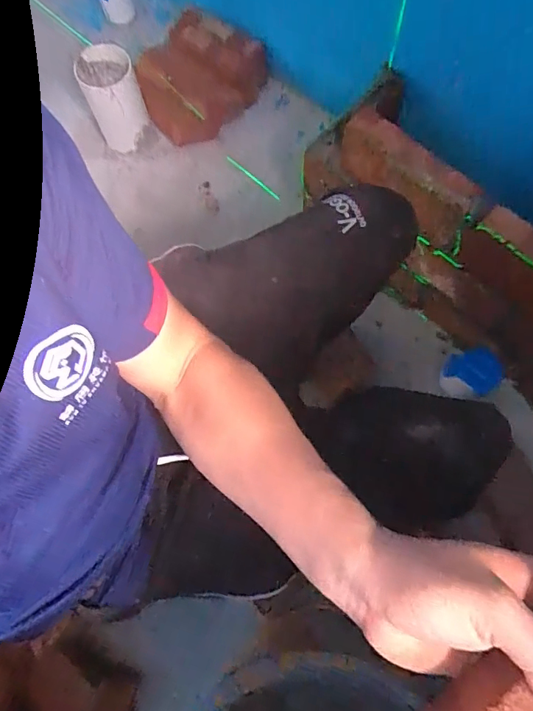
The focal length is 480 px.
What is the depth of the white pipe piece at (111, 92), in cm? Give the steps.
Endpoints: (90, 45), (135, 149)
Real size ≈ 23.4 cm
Apparent size = √((135 − 90)² + (149 − 45)²) = 113 px
Depth = focal length × real size ÷ apparent size = 480 × 23.4 ÷ 113 = 99.4 cm
